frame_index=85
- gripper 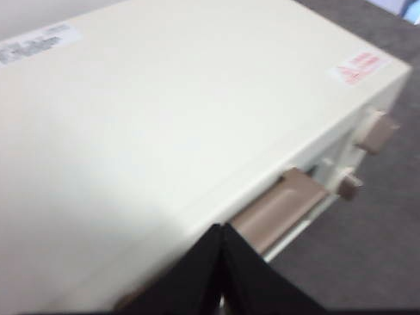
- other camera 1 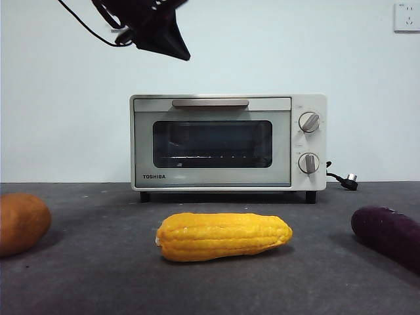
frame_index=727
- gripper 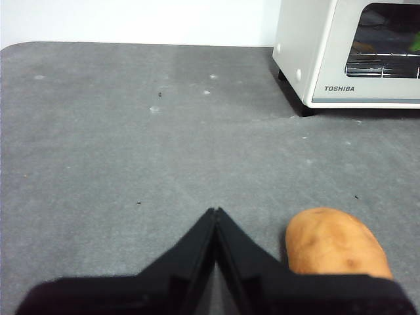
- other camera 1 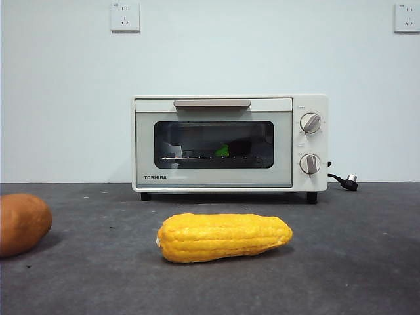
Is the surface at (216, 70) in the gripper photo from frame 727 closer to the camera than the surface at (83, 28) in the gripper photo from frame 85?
no

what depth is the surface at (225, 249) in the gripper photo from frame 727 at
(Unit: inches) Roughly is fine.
~4 inches

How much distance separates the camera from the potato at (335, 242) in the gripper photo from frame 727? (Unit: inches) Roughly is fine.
~7 inches

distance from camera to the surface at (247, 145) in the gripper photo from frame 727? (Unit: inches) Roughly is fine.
~15 inches

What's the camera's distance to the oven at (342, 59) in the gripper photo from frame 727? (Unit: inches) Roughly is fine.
~15 inches

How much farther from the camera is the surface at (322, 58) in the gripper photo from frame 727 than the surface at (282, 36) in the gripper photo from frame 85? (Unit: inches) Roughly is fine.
2 inches

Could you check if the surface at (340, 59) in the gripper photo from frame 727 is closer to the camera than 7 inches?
no

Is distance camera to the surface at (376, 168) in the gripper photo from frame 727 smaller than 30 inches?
yes

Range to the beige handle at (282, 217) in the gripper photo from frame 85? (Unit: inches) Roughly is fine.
~9 inches

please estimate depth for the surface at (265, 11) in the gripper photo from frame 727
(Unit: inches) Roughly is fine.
~27 inches

